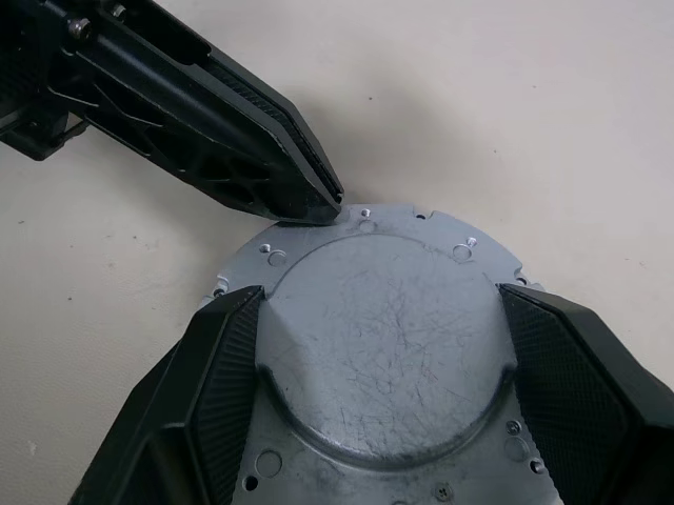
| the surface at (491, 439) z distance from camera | 0.082 m |
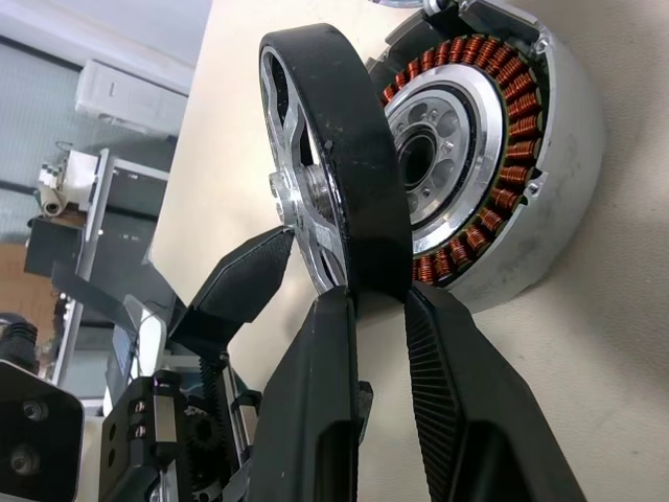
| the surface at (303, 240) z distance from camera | 0.153 m |
